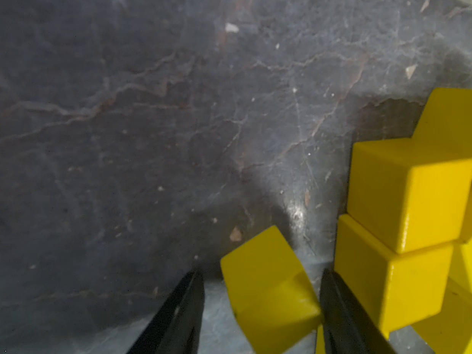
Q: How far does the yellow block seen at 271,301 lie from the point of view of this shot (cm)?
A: roughly 7.8 cm
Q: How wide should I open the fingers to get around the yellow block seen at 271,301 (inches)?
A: roughly 1.0 in
